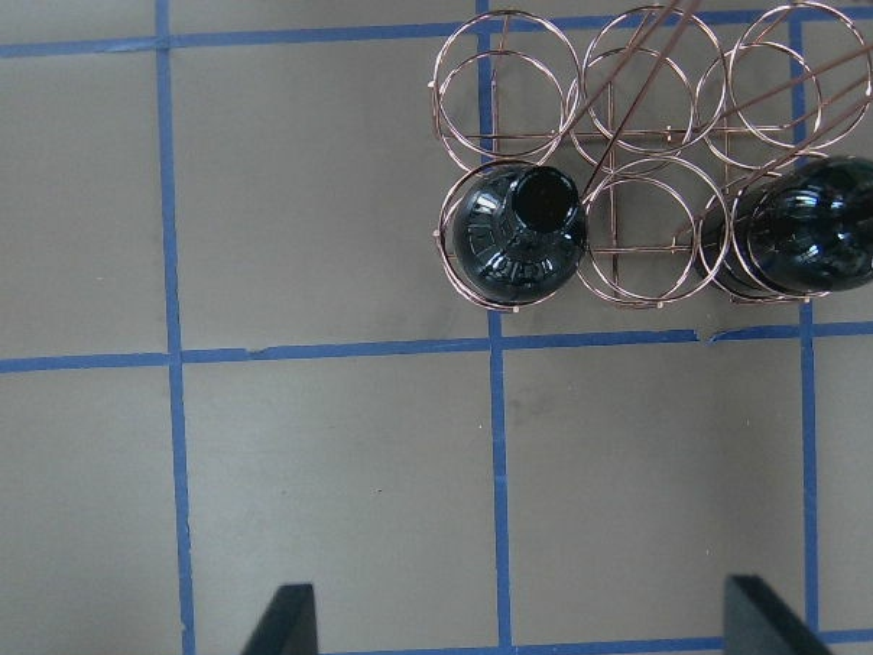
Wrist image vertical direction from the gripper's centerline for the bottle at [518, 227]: up
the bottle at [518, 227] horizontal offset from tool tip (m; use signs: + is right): 0.008
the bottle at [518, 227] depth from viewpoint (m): 0.258
